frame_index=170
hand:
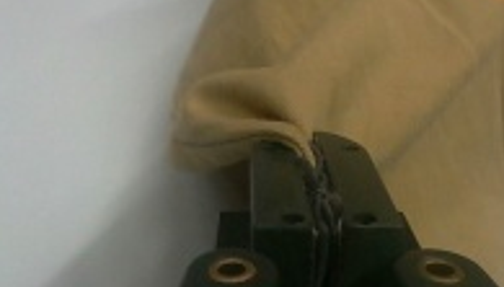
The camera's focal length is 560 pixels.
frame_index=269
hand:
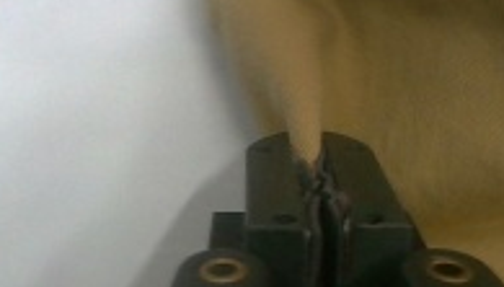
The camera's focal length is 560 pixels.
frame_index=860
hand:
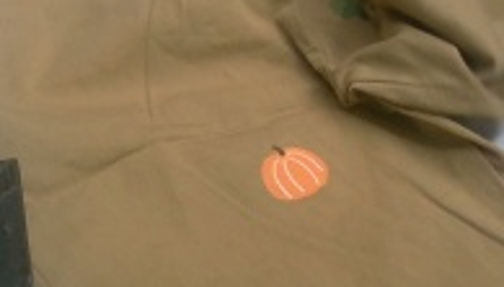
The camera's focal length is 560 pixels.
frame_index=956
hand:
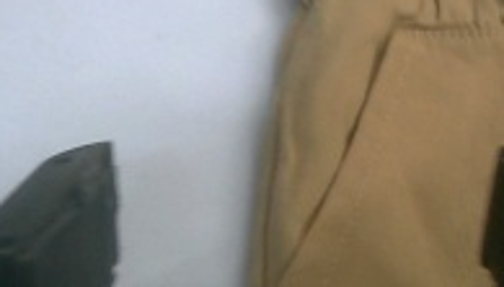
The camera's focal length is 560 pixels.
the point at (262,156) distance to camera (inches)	5
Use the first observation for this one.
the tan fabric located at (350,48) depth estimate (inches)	6
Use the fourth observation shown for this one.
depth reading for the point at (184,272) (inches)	5
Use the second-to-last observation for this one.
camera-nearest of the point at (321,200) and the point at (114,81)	point at (321,200)
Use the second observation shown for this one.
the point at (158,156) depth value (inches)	4
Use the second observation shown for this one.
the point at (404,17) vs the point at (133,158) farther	point at (404,17)
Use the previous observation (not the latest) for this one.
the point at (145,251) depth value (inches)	8
